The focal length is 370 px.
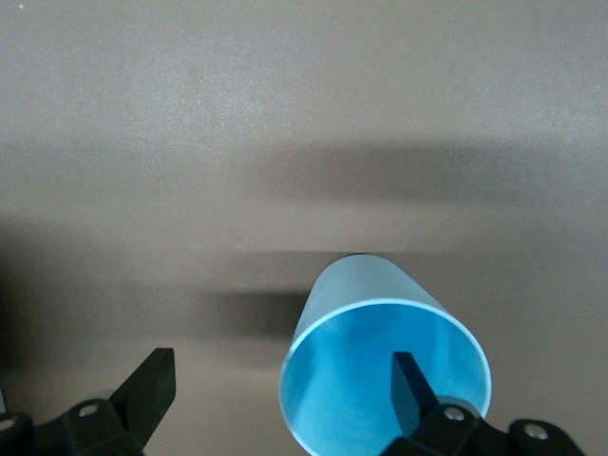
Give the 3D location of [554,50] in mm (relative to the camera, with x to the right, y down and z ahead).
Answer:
(120, -88, 178)

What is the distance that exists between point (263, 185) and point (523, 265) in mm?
152

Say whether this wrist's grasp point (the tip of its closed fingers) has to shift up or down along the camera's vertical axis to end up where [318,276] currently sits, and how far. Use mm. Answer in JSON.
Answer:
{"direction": "up", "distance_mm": 37}

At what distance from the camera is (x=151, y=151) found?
19.7 cm

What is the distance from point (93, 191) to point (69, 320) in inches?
3.31

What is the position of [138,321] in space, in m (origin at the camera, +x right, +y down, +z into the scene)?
(-0.103, 0.054, 0.223)

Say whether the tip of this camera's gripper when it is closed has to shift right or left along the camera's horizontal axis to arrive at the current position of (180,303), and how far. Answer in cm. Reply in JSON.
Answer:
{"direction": "left", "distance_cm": 6.5}

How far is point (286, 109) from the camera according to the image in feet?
0.620

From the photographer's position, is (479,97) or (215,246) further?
(215,246)

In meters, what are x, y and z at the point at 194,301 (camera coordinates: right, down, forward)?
(-0.067, 0.041, 0.218)

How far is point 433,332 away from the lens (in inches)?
7.15

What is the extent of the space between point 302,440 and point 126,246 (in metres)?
0.144

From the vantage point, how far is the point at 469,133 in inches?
7.43

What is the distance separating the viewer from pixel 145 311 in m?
0.221

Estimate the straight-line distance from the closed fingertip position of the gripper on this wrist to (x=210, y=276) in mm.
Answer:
76

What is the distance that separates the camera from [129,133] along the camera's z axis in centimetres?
19.5

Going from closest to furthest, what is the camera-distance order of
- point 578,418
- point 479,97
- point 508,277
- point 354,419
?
point 354,419
point 479,97
point 508,277
point 578,418

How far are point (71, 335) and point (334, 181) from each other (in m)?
0.187

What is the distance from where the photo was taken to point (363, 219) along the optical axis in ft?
0.663

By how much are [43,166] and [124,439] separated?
6.91 inches

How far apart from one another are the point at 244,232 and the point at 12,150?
133 mm

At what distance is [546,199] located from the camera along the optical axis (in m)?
0.195

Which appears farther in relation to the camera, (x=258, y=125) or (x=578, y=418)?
(x=578, y=418)

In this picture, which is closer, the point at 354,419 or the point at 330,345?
the point at 354,419

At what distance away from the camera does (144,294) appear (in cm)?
21.8

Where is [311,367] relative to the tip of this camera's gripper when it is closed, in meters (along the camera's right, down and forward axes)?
(0.012, 0.004, 0.015)

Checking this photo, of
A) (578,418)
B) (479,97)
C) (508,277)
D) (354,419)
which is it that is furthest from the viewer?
(578,418)
